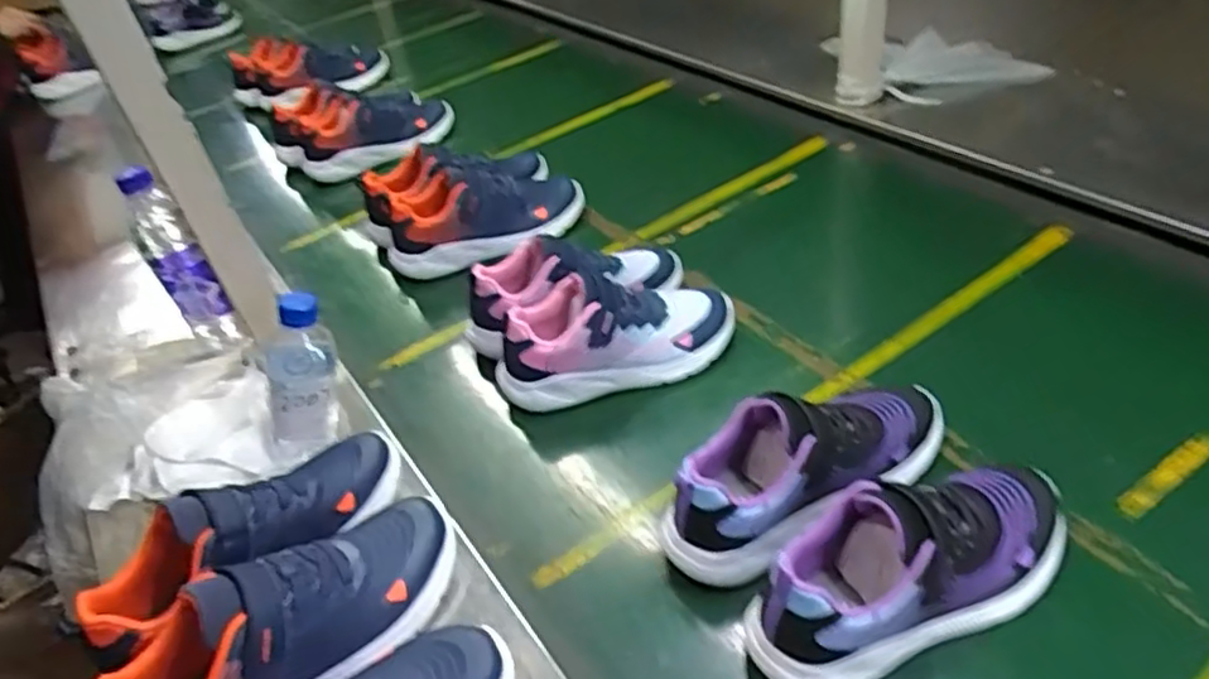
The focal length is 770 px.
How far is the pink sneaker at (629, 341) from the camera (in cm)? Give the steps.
Edges: (495, 367), (735, 310)
Real size parallel to the image plane ≈ 24.5 cm
Apparent size = √((735 − 495)² + (367 − 310)²) = 247 px
Depth = focal length × real size ÷ apparent size = 770 × 24.5 ÷ 247 = 76.4 cm
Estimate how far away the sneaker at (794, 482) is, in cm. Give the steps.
Edges: (663, 551), (930, 391)
Real size parallel to the image plane ≈ 24.5 cm
Apparent size = √((930 − 663)² + (551 − 391)²) = 311 px
Depth = focal length × real size ÷ apparent size = 770 × 24.5 ÷ 311 = 60.7 cm
